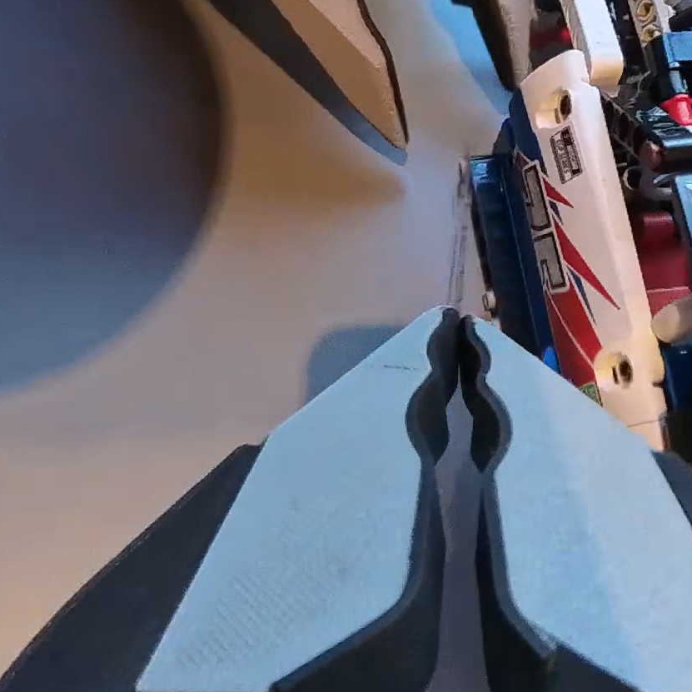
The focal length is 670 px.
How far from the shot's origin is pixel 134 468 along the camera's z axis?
0.189 m

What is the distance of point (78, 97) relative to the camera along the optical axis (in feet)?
0.718

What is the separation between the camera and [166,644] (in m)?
0.071

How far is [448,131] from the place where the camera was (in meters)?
0.207

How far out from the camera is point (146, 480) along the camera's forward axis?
188 millimetres

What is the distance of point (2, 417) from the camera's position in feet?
0.643

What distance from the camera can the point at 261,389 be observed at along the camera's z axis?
7.55 inches

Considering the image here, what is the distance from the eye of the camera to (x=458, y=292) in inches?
7.63

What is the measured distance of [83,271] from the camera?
20.5cm
